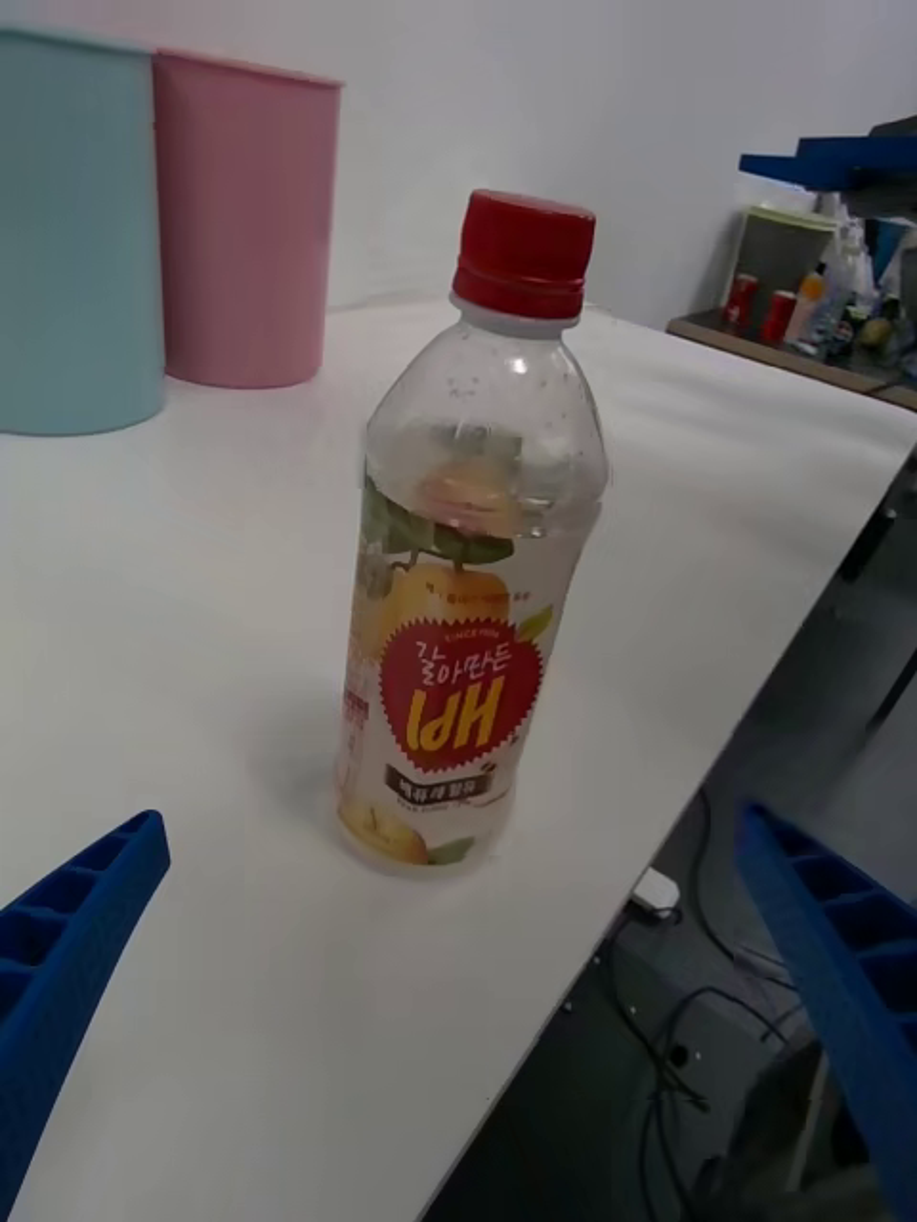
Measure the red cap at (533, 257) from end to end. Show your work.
Actual span ≈ 2.9 cm
Edges: (461, 245), (585, 267)
Apparent span = √((585 − 461)² + (267 − 245)²) = 126 px
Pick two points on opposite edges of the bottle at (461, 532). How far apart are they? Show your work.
Actual span ≈ 5.9 cm
Edges: (362, 524), (583, 543)
Apparent span = √((583 − 362)² + (543 − 524)²) = 222 px
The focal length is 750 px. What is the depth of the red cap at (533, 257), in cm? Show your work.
Depth = focal length × actual span / apparent span = 750 × 2.9 / 126 = 17.3 cm
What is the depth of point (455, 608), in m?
0.195
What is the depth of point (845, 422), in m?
0.777
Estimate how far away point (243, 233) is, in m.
0.546
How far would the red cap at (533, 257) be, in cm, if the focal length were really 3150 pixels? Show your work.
Depth = focal length × actual span / apparent span = 3150 × 2.9 / 126 = 72.5 cm
